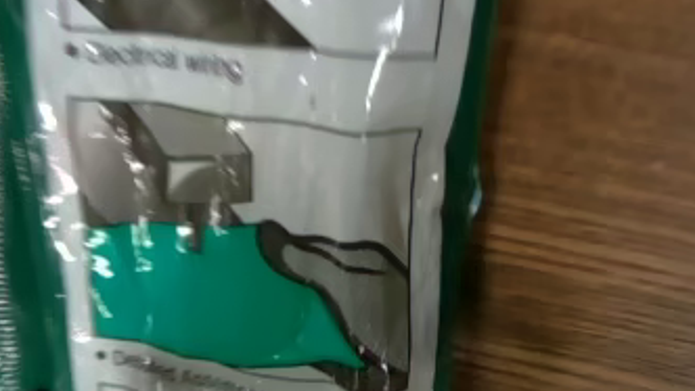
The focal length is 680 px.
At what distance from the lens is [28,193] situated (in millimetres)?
101

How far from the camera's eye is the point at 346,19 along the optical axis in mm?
83

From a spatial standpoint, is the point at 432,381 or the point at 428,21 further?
the point at 432,381

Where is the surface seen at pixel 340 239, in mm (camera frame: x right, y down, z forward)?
(-1, 6, 93)

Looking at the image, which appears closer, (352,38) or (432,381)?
(352,38)

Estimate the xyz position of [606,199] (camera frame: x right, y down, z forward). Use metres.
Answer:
(0.037, 0.001, 0.098)

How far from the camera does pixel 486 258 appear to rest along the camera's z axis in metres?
0.10

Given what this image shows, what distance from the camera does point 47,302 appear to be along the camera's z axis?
10.6cm

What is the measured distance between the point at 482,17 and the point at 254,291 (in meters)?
0.05

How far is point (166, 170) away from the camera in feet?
0.30

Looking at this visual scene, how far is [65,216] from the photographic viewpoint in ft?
0.32

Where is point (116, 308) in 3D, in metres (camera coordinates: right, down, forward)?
(-0.035, 0.017, 0.101)

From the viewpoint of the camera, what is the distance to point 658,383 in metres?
0.11

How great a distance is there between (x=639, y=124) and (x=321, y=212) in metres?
0.04

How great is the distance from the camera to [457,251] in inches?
3.98

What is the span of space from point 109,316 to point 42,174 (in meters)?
0.02

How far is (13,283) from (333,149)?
0.06 metres

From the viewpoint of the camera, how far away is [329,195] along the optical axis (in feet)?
0.30

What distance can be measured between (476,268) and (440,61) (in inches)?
1.36
